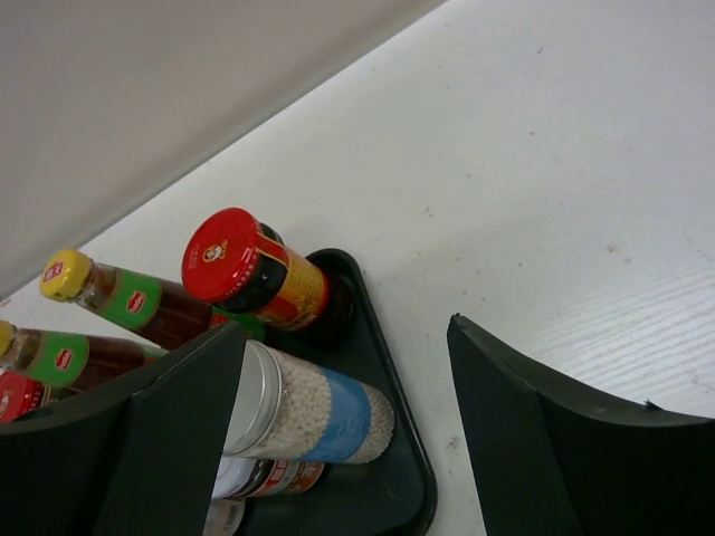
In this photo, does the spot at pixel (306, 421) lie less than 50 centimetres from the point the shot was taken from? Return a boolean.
true
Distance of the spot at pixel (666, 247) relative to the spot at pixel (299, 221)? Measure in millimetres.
314 millimetres
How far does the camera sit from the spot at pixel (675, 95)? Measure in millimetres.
317 millimetres
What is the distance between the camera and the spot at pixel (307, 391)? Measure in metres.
0.239 metres
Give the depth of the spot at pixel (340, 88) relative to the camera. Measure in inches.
20.0 inches
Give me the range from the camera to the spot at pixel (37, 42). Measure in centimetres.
45.1 centimetres
